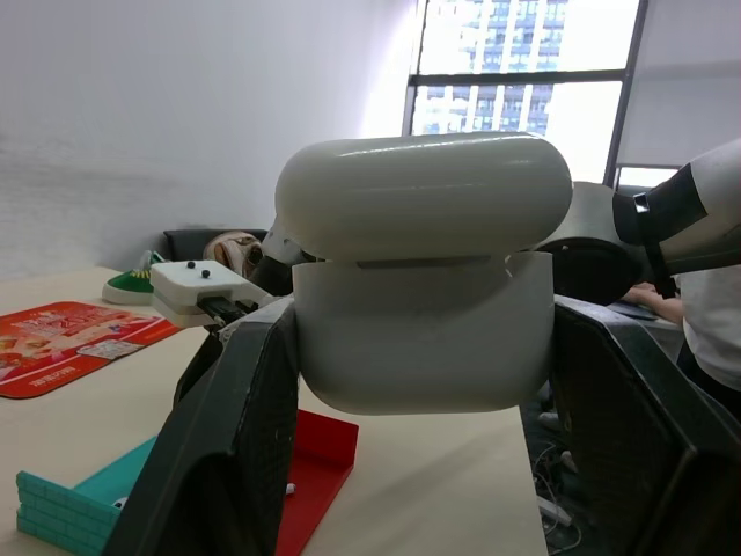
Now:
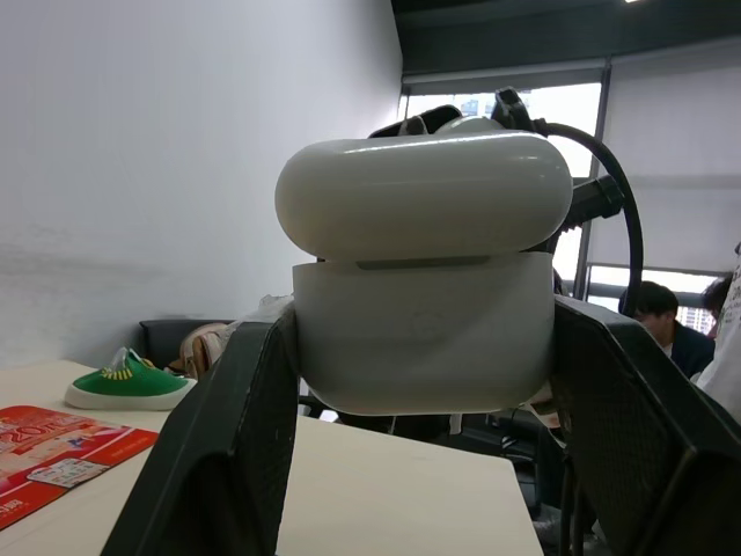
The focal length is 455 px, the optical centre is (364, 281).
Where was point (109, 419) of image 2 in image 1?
[141, 312]
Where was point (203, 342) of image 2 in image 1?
[223, 249]
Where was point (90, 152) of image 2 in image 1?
[95, 61]
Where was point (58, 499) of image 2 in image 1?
[104, 367]
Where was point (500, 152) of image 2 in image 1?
on the gripper
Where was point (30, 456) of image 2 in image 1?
[78, 338]
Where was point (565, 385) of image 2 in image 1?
on the gripper
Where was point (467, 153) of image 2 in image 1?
on the gripper
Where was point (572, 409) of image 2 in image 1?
on the gripper
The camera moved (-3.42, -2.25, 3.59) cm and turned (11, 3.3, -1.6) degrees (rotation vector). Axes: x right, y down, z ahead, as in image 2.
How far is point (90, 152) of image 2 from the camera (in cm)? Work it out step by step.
Same point in image 1: (95, 61)
Lens distortion: small
With the camera's turn undone = (95, 61) rotated by (-11, -3.3, 1.6) degrees = (84, 148)
Shift in x = 84 - 90 = -6 px, too small to triangulate
Depth: about 88.7 cm
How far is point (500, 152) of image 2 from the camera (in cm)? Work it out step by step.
Same point in image 1: it moves with the camera, so can't triangulate
Depth: about 7.8 cm
